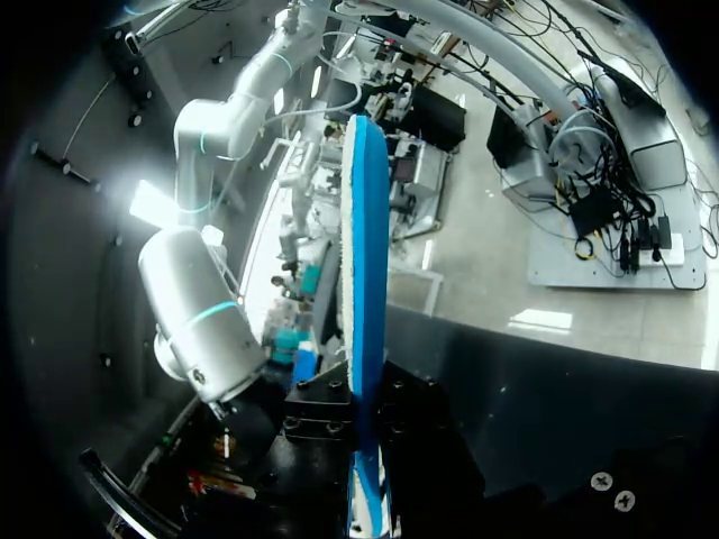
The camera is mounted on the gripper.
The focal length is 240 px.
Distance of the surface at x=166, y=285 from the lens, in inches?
6.9 inches.
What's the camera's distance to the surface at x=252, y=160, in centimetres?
424.1 centimetres.
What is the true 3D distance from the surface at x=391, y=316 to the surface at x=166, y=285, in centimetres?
38.0 centimetres.
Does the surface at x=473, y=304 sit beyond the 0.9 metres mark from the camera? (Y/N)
Y.
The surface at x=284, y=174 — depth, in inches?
51.7 inches.
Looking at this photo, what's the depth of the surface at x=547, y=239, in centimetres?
74.4 centimetres.
